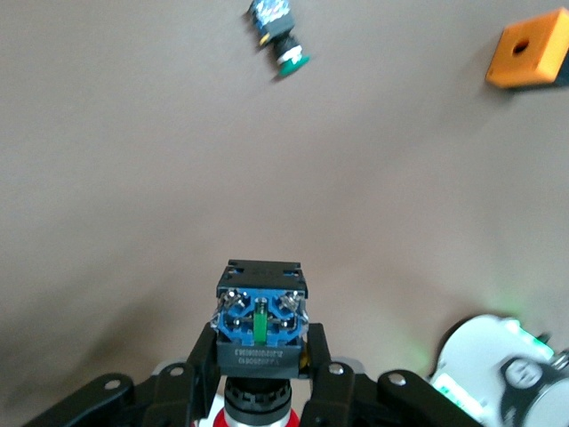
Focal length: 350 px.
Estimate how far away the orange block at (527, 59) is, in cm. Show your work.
Real size ≈ 8.1 cm
Edge pixels: (527, 20), (527, 85)
Size in pixels = 85 - 20 = 65 px
Depth = focal length * real size / size in pixels = 350 * 8.1 / 65 = 43.6 cm
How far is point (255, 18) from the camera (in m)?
0.361
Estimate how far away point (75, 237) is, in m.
0.370
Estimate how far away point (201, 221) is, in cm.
40.7
